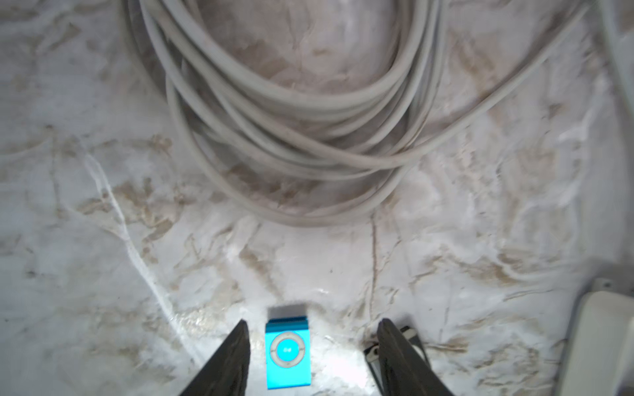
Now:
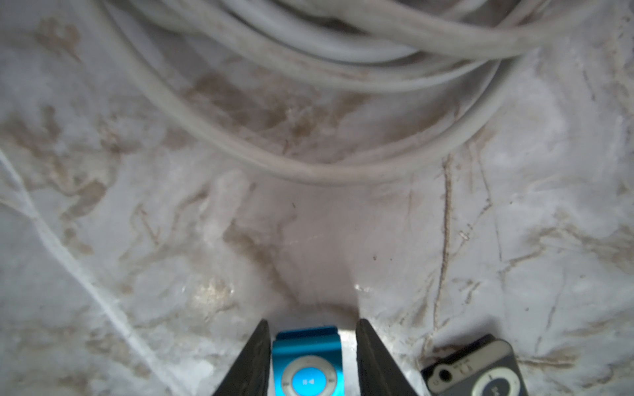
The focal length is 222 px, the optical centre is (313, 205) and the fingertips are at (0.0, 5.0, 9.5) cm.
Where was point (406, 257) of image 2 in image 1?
[351, 271]
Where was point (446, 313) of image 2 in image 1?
[378, 309]
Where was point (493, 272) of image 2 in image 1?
[406, 283]
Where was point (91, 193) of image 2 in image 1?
[163, 226]
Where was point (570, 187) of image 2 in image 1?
[447, 231]
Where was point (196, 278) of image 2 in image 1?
[219, 281]
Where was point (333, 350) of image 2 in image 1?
[304, 329]
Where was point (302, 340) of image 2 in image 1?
[284, 323]
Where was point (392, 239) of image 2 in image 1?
[342, 259]
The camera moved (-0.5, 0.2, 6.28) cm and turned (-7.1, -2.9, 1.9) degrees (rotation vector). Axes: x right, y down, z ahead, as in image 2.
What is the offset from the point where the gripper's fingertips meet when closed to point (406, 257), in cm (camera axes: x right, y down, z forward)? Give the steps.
Match in image 1: (351, 271)
Lens distortion: small
Corrected for the turn = (351, 271) rotated by (7.1, 2.9, -1.9) degrees = (363, 241)
Shift in x = 363 - 406 = -43 px
Pixels from centre = 363 - 313 = 50 px
Depth = (focal length * move right - pixels from centre * move ahead) / shift = (222 * (-0.5) - 50 * 6.28) / (-43) = (-111 - 314) / (-43) = -425 / (-43) = 9.9 cm
Right of the camera: about 4.2 cm
Down from the camera: about 2.1 cm
Offset = (right, down, depth) - fingertips = (4.2, 2.1, 9.9) - (0.0, 5.0, 9.5) = (4.2, -2.9, 0.4) cm
Would the fingertips close on that exact spot? no
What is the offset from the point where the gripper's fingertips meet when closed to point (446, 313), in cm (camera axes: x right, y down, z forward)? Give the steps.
Match in image 1: (378, 309)
Lens distortion: small
Corrected for the turn = (378, 309) rotated by (7.1, 2.9, -1.9) degrees = (390, 276)
Shift in x = 390 - 446 = -56 px
Pixels from centre = 390 - 313 = 77 px
Depth = (focal length * move right - pixels from centre * move ahead) / shift = (222 * (-0.5) - 77 * 6.28) / (-56) = (-111 - 483.56) / (-56) = -594.56 / (-56) = 10.6 cm
Right of the camera: about 6.4 cm
Down from the camera: about 4.8 cm
Offset = (right, down, depth) - fingertips = (6.4, 4.8, 10.6) - (0.0, 5.0, 9.5) = (6.4, -0.2, 1.1) cm
Would the fingertips close on that exact spot? no
